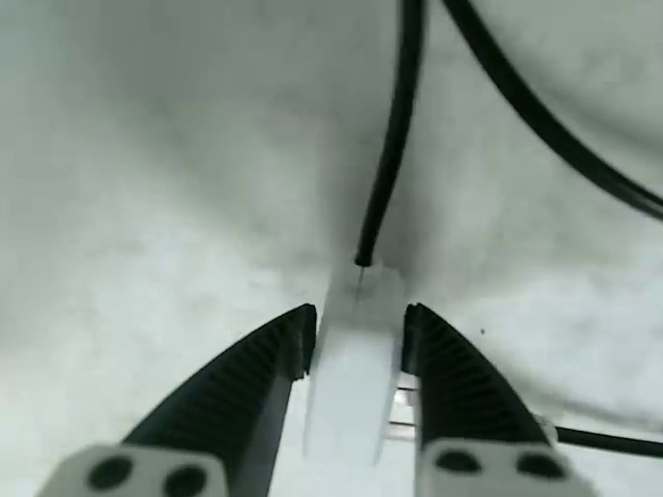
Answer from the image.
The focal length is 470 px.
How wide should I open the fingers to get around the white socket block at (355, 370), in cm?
I'd say 2.3 centimetres.
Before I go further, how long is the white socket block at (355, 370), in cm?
I'd put the white socket block at (355, 370) at 5.6 centimetres.
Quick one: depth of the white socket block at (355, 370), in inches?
4.8 inches, roughly.
